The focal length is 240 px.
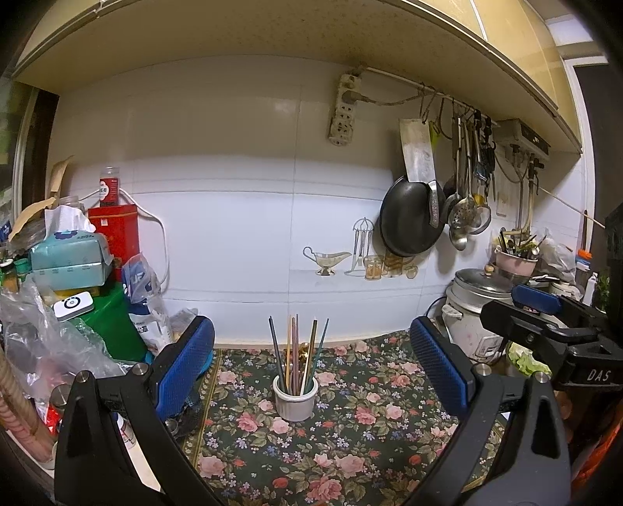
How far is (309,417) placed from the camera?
44.1 centimetres

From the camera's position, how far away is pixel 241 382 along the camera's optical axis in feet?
1.73

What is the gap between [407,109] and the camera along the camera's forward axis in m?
0.58

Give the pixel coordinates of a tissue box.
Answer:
[68,259]

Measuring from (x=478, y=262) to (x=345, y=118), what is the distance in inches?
28.59

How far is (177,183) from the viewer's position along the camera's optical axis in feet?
1.70

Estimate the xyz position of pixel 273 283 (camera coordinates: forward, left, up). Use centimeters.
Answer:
(63.0, 10.2, -8.7)

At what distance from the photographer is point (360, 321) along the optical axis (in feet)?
2.34

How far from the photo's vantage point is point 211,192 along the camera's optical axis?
54.3cm

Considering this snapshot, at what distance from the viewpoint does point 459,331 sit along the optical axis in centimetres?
59.5

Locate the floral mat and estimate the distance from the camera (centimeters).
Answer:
(351, 436), 38.8 centimeters

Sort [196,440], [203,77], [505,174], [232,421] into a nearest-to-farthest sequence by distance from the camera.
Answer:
[196,440] < [232,421] < [203,77] < [505,174]

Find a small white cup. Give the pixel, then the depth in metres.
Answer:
(295, 401), 0.403 metres

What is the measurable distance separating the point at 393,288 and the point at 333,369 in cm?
30.6

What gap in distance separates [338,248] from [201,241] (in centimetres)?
36.2

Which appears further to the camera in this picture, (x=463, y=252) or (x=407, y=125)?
(x=463, y=252)

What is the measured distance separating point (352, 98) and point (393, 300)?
1.964 feet

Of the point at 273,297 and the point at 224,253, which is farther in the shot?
the point at 273,297

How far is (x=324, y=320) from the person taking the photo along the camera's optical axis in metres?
0.69

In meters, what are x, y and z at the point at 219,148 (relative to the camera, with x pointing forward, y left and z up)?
(0.520, 0.229, 0.252)
